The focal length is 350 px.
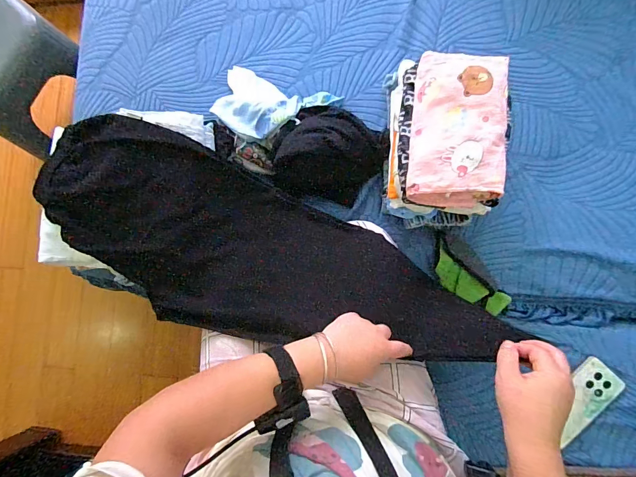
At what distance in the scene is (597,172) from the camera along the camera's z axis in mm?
747

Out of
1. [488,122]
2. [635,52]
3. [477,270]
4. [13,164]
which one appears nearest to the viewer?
[488,122]

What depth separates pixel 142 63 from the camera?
0.793 m

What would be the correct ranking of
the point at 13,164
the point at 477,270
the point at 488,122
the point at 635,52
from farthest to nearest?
the point at 13,164 → the point at 635,52 → the point at 477,270 → the point at 488,122

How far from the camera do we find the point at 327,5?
80.9cm

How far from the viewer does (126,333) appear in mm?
1231

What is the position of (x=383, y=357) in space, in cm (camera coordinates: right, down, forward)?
(8.6, 16.0, 47.2)

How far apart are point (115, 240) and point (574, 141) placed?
0.873 metres

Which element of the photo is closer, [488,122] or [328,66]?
[488,122]

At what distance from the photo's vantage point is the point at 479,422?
1.829ft

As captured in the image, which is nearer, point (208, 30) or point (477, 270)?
point (477, 270)

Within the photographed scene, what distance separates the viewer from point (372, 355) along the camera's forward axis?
460mm

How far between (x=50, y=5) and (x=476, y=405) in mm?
1837

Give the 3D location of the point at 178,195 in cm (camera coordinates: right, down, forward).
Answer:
(-23.5, -7.0, 57.7)

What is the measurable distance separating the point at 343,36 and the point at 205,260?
0.563 m

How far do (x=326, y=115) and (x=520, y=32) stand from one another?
44.1cm

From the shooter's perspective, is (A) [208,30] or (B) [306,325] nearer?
(B) [306,325]

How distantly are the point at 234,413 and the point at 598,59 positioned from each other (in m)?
0.931

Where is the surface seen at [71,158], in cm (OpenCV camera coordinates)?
(-41.8, -13.3, 57.1)

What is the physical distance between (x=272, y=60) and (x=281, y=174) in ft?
1.090

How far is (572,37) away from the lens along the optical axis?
78.5 cm

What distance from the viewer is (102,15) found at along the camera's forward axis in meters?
0.787

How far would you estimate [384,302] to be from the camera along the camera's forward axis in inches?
23.80
